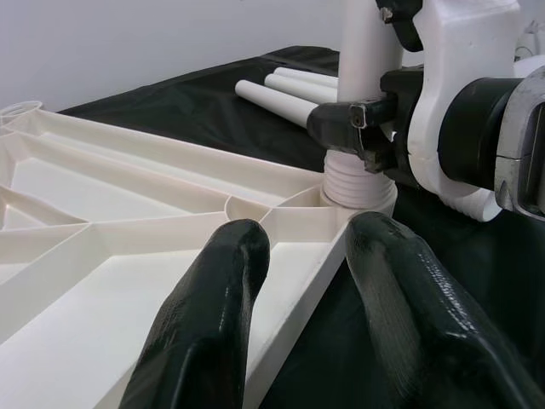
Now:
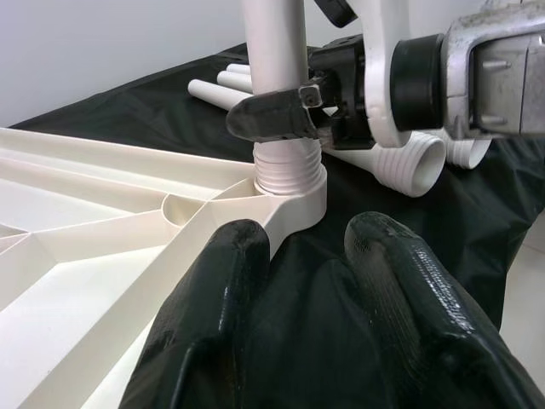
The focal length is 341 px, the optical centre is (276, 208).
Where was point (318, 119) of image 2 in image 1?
moved
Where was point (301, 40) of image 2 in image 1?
[396, 55]
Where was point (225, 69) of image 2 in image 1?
[272, 72]
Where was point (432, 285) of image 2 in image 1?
on the gripper
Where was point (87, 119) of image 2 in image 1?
[134, 111]
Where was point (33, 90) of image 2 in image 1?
[83, 78]
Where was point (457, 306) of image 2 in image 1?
on the gripper
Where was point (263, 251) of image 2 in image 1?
on the gripper
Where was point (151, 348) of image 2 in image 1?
on the gripper
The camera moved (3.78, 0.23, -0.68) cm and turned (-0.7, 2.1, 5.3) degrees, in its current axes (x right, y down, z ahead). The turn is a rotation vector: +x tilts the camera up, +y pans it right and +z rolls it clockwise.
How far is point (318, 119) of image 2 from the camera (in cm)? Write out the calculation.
Same point in image 1: it moved, so can't triangulate
Depth ≈ 18.8 cm
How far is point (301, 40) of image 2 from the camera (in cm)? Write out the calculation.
Same point in image 1: (396, 55)
Lens distortion: small
Without the rotation = (396, 55) rotated by (0.7, -2.1, -5.3) degrees = (368, 42)
Disparity in x = 368 - 301 = 67 px
Pixels from centre = 368 - 276 = 92 px
Depth = (focal length * move right - pixels from centre * move ahead) / disparity = (341 * 3.78 - 92 * (-0.68)) / 67 = (1288.98 - (-62.56)) / 67 = 1351.54 / 67 = 20.2 cm
